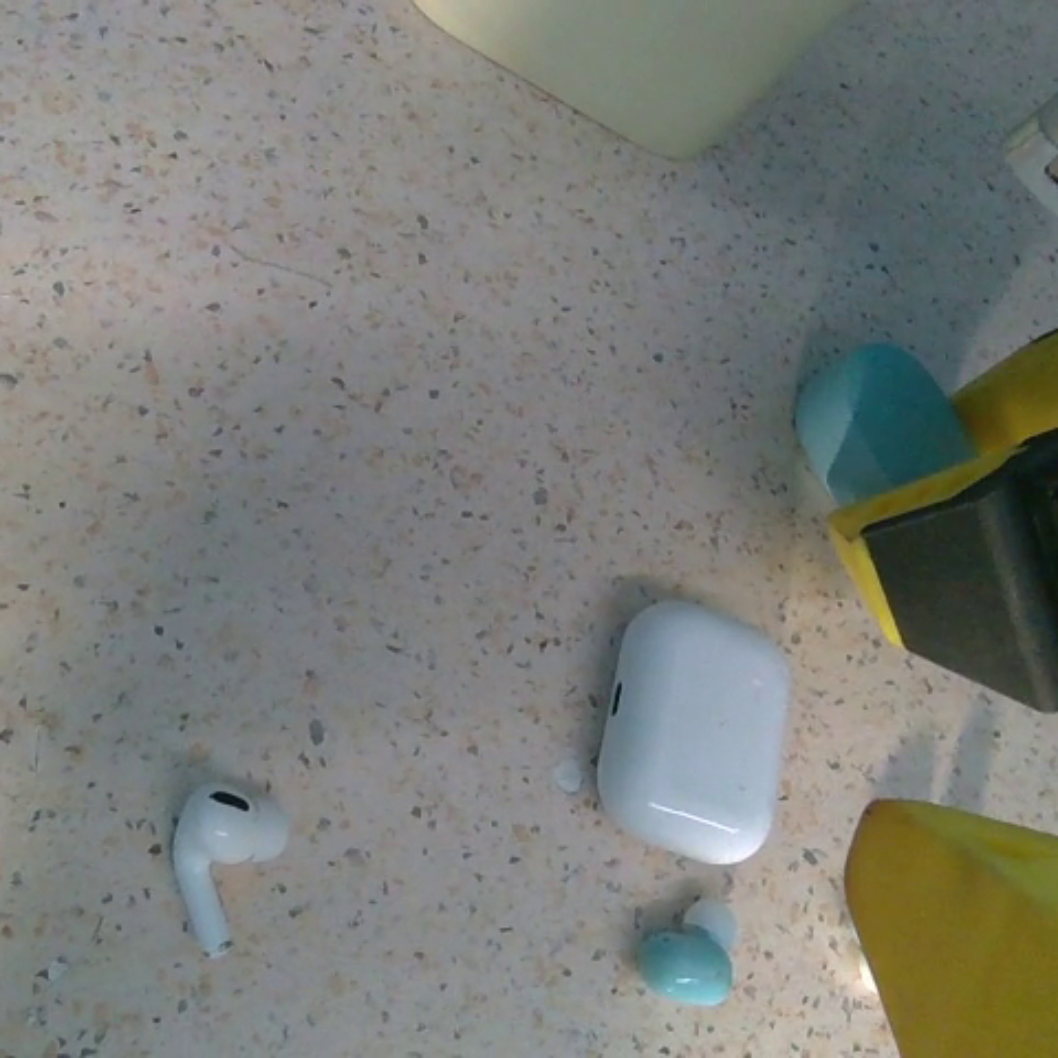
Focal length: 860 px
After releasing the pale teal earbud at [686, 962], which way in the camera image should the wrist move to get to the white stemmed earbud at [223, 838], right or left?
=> left
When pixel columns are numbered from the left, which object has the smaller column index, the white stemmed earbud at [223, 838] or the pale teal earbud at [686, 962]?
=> the white stemmed earbud
